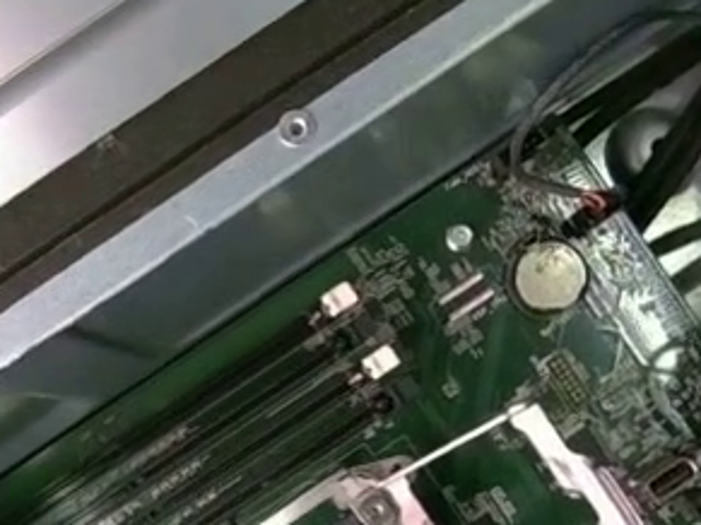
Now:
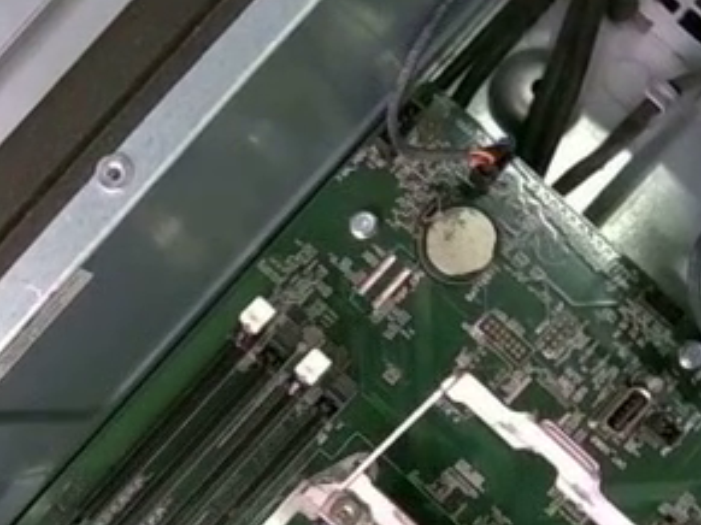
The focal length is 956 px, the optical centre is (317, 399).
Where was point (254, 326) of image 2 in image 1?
[333, 309]
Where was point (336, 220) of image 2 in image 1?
[433, 226]
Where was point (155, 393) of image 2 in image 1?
[218, 350]
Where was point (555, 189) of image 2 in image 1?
[651, 248]
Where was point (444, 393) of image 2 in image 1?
[508, 418]
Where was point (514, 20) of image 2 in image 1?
[649, 76]
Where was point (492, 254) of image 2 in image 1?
[577, 295]
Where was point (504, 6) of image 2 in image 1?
[643, 60]
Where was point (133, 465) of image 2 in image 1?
[181, 415]
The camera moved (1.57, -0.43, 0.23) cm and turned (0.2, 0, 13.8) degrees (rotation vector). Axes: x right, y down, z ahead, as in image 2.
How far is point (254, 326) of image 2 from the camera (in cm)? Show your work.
Match in image 1: (333, 309)
Lens distortion: small
With the camera's turn undone = (333, 309) rotated by (-0.2, 0, -13.8) degrees = (311, 311)
Disparity in x = 311 − 254 = 57 px
Pixels from centre = 311 − 317 = -6 px
Depth = (focal length × move right − pixels from centre × move ahead) / disparity = (956 × 1.57 − (-6) × 0.23) / 57 = (1500.92 − (-1.38)) / 57 = 1502.3 / 57 = 26.4 cm
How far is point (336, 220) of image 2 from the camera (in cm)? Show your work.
Match in image 1: (433, 226)
Lens distortion: small
With the camera's turn undone = (433, 226) rotated by (-0.2, 0, -13.8) degrees = (389, 207)
Disparity in x = 389 − 336 = 53 px
Pixels from centre = 389 − 317 = 72 px
Depth = (focal length × move right − pixels from centre × move ahead) / disparity = (956 × 1.57 − 72 × 0.23) / 53 = (1500.92 − 16.56) / 53 = 1484.36 / 53 = 28.0 cm
